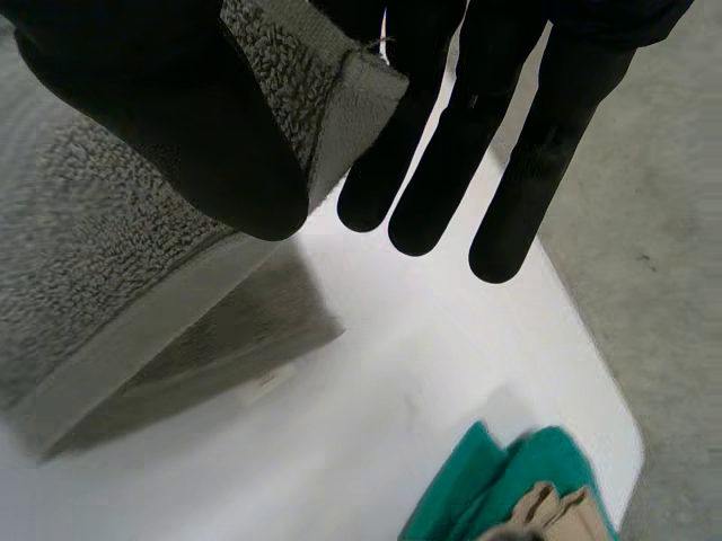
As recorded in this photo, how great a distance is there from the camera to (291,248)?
33.5 cm

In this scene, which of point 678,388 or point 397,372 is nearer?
point 397,372

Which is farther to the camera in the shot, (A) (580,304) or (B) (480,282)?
(A) (580,304)

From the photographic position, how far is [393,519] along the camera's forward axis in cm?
30.0

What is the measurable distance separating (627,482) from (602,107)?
467 millimetres

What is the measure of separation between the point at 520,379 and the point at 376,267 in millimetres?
208

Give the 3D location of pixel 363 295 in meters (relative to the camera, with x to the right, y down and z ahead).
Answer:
(0.006, 0.024, 0.363)

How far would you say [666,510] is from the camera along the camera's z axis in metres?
0.61

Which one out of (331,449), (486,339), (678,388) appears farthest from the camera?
(678,388)

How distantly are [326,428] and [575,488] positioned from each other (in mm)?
223

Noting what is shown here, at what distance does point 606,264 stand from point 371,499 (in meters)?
0.47

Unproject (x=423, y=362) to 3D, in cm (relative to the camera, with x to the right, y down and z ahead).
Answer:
(5.6, 8.1, 37.7)

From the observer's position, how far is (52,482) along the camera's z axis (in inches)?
7.83

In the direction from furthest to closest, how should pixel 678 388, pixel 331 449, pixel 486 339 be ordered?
pixel 678 388 → pixel 486 339 → pixel 331 449

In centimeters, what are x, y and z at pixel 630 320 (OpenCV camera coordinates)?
(36.4, 7.2, 58.8)

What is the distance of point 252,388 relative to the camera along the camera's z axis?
274 mm

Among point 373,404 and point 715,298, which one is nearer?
point 373,404

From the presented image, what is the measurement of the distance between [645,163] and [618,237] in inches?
3.76

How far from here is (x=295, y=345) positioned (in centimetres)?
30.4

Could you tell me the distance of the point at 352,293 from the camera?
356mm

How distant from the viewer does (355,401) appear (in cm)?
31.9

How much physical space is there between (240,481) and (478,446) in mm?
206

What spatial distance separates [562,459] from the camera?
364 millimetres
